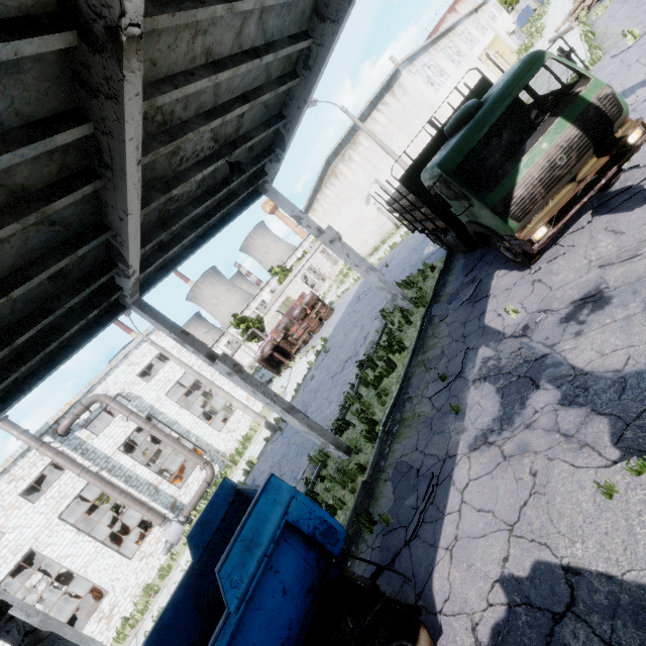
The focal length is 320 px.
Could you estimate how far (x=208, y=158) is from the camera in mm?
8273

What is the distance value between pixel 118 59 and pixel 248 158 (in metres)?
7.33

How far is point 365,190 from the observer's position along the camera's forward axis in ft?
95.0

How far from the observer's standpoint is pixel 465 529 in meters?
5.14

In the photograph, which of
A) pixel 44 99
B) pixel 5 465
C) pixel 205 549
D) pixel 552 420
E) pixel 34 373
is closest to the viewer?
pixel 44 99

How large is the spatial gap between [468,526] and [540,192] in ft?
20.9

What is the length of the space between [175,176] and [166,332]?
411cm

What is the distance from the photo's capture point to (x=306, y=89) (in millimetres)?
9664

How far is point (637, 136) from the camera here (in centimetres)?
624

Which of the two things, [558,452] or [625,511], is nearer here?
[625,511]

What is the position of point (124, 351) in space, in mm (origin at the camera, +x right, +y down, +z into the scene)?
(-14929, 2165, 24312)

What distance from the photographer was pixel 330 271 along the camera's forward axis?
47.6 metres

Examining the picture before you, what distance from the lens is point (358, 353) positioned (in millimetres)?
15547

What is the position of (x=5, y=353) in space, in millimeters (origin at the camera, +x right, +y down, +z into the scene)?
(-5889, 571, 5992)

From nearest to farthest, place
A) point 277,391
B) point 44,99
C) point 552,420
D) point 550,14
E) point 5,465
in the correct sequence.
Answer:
1. point 44,99
2. point 552,420
3. point 5,465
4. point 277,391
5. point 550,14

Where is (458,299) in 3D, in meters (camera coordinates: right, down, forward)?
(4.45, -0.78, 10.58)

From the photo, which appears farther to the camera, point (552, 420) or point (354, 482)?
point (354, 482)

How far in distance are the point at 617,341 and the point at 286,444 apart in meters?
13.6

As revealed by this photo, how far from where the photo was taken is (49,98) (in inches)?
165

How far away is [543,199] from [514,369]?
3531 millimetres

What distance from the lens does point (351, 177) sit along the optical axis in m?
28.7

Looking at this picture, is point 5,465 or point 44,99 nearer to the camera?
point 44,99

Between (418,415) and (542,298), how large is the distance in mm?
3947
